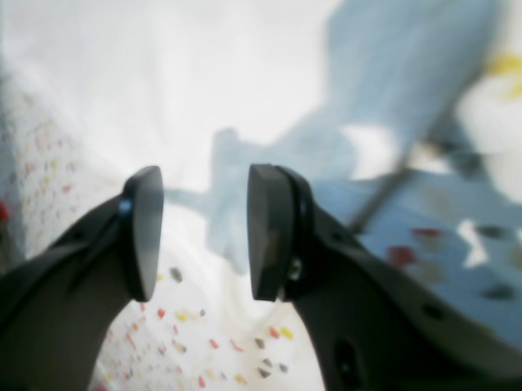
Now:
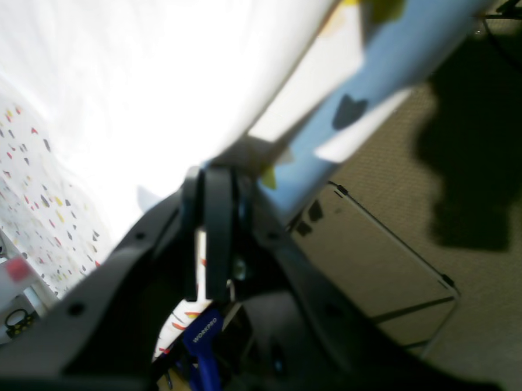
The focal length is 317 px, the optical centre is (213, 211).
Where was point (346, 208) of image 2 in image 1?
hidden
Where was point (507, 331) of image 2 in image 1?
out of view
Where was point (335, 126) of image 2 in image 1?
moved
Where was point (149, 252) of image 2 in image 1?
on the gripper
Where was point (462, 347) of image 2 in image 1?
out of view
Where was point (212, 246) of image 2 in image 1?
moved
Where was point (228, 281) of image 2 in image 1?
on the gripper
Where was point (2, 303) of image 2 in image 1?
out of view
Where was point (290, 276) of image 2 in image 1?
on the gripper
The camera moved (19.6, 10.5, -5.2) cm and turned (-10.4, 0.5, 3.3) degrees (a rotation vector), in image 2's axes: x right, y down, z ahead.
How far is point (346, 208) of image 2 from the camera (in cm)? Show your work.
In image 1: hidden, so can't triangulate
Depth: about 92.8 cm
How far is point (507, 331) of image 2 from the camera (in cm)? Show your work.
In image 1: out of view, so can't triangulate
Depth: about 81.3 cm
